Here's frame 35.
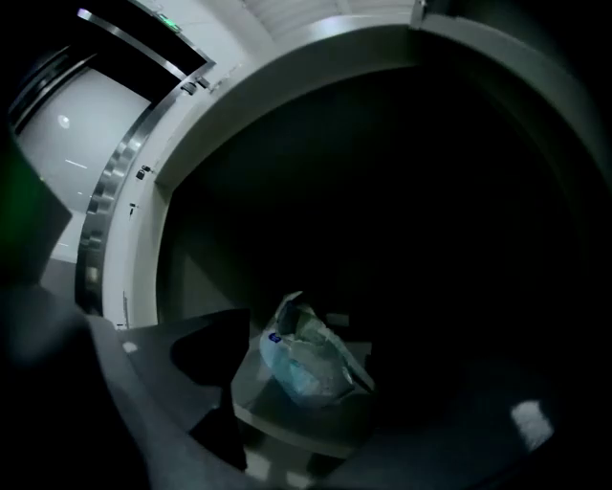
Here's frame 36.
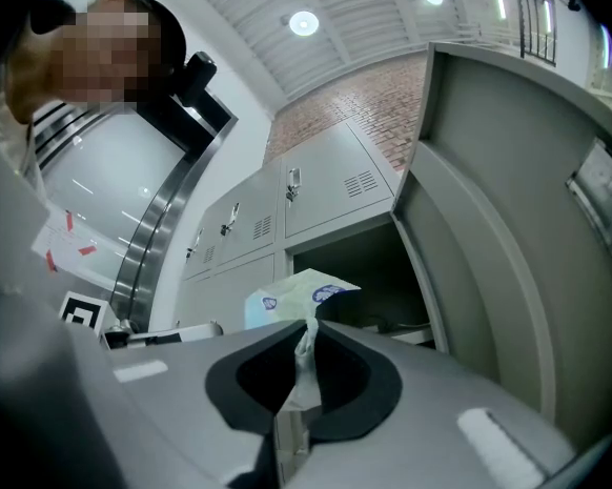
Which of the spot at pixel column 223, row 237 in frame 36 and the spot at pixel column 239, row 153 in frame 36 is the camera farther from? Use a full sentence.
The more distant is the spot at pixel column 239, row 153 in frame 36.

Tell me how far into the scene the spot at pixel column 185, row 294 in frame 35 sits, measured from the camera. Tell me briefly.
That's 13.3 cm.

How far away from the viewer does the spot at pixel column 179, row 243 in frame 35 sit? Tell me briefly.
Depth: 13.9 cm.

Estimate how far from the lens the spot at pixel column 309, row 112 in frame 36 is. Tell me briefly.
Around 180.3 cm.

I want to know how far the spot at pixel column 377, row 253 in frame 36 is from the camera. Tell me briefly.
Its depth is about 37.2 cm.

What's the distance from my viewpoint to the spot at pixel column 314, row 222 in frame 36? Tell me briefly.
It's 35.0 cm away.

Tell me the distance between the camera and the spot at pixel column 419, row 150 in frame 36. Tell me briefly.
Its depth is about 14.7 cm.

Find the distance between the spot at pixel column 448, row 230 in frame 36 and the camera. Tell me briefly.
Estimated at 14.3 cm.

